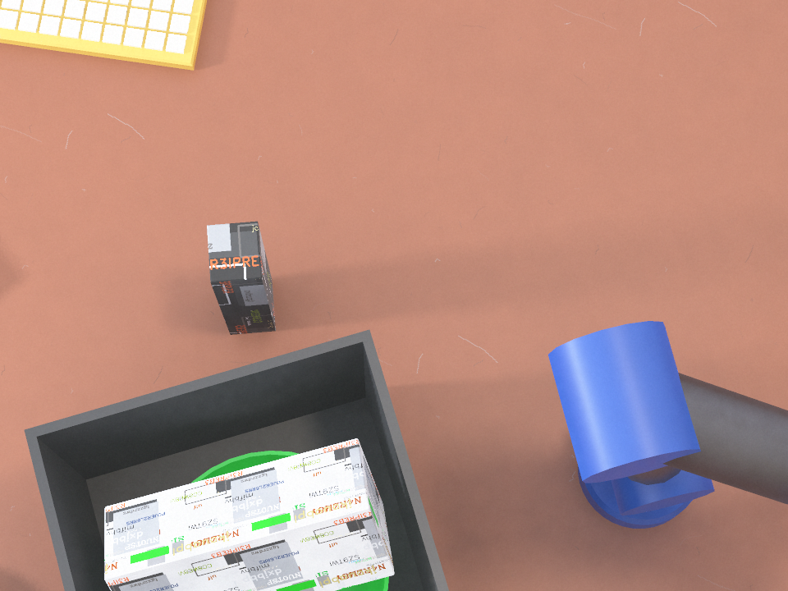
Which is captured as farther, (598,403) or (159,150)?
(159,150)

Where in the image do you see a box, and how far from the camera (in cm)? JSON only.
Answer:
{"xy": [241, 277], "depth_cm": 134.4}

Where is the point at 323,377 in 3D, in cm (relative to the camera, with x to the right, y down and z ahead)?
(-5.5, 6.4, 137.3)

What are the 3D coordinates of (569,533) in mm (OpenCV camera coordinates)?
(147, 199, 1477)

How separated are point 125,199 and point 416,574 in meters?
0.413

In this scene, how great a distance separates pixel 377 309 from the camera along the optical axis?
1523 mm

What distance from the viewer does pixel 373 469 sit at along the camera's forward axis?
1.486 m

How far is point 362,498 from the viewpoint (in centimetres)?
121.5

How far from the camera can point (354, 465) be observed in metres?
1.240

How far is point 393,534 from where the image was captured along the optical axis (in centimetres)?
147.3

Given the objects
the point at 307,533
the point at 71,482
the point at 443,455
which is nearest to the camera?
the point at 307,533

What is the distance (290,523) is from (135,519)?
0.390ft

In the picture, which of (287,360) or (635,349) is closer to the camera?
(635,349)

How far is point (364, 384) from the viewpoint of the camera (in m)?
1.444

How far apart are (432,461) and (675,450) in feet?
1.450

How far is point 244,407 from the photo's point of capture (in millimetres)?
1391

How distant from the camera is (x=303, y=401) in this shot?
1438 mm

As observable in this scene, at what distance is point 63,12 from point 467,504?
564mm
